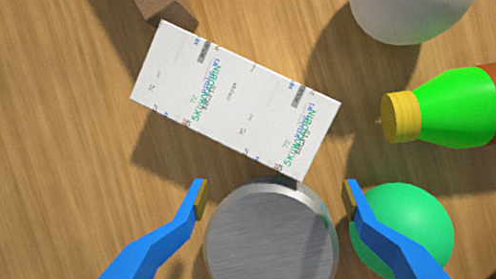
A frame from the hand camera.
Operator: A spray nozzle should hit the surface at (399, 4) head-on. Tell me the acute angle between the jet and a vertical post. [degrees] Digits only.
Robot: 50
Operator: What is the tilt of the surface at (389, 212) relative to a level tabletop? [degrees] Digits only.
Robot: 48
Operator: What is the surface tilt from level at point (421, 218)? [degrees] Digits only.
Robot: 36
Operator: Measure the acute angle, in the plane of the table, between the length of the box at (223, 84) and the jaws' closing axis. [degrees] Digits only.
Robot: 25
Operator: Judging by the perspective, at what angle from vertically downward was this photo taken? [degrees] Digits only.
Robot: 11
